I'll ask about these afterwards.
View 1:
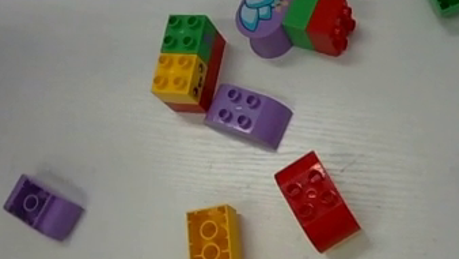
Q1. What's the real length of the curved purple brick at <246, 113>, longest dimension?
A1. 2.3 inches

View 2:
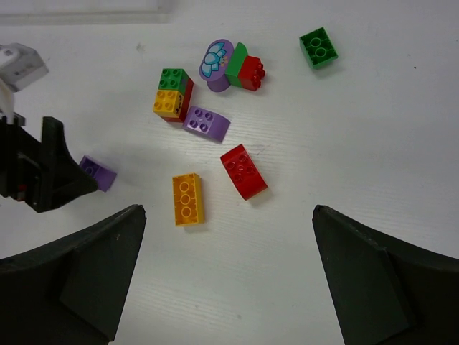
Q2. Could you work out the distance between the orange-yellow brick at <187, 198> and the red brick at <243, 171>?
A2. 3.4 inches

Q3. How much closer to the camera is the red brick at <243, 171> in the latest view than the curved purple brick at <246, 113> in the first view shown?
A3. 2.5 inches

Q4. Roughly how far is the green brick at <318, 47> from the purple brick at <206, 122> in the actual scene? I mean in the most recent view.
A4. 6.6 inches

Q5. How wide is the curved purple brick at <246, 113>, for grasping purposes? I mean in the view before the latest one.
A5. 1.3 inches

